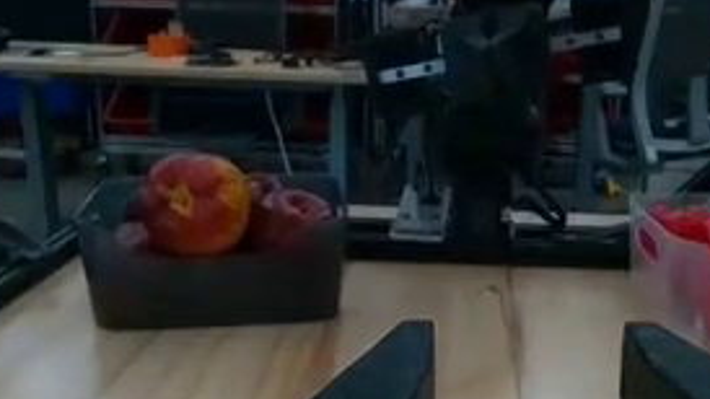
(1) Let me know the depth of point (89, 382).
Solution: 0.55 meters.
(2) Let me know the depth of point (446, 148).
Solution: 0.74 meters.
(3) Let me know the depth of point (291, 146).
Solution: 3.50 meters.
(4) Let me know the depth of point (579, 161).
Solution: 2.86 meters.
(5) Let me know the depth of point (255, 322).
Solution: 0.63 meters.
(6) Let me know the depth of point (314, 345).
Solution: 0.60 meters.
